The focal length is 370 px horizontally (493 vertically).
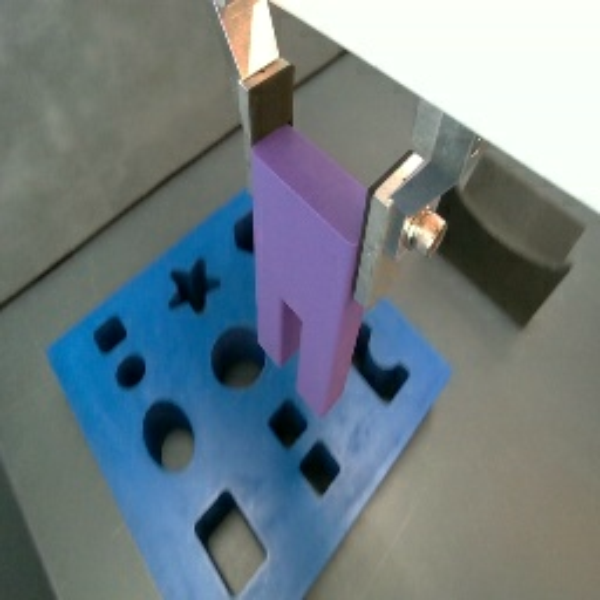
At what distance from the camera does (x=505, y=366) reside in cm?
34.7

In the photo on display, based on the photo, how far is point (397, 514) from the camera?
28.9 cm

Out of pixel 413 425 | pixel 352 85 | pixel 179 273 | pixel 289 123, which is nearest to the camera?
pixel 289 123

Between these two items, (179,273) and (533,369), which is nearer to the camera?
(179,273)

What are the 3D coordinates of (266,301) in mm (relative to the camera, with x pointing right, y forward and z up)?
(-14, 192, 1)

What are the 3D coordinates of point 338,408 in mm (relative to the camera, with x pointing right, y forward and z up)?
(34, 272, -59)

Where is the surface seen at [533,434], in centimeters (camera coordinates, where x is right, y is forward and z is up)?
(21.1, 31.9, -8.7)

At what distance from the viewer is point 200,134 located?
449 mm

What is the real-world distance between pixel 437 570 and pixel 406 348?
12.7 centimetres

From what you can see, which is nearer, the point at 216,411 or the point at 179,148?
the point at 216,411

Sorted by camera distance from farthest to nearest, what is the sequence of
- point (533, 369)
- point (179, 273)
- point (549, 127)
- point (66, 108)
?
point (66, 108), point (533, 369), point (179, 273), point (549, 127)

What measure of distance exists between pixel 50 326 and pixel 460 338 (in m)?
0.398

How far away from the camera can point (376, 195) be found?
10.7 centimetres

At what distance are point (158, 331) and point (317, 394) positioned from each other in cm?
15.8

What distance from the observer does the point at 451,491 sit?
298 mm

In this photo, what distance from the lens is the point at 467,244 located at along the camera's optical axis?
369 millimetres

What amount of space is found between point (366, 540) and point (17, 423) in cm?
30.0

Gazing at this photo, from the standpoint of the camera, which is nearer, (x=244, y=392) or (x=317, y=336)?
(x=317, y=336)

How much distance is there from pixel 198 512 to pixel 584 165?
243 mm

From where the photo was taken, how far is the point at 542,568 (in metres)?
0.276

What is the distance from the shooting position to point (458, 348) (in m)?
0.354

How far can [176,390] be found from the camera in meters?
0.275

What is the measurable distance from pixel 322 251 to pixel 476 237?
27.9cm
